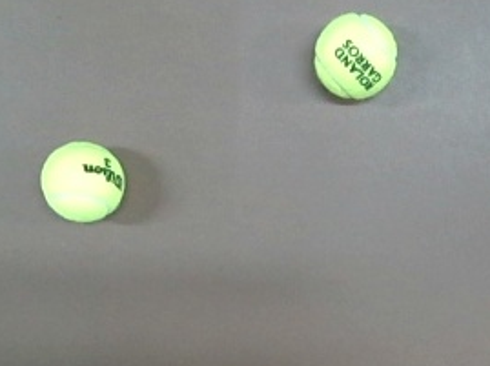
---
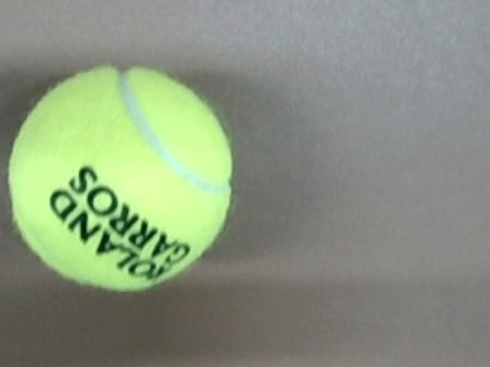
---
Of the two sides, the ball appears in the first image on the right.
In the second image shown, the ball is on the left.
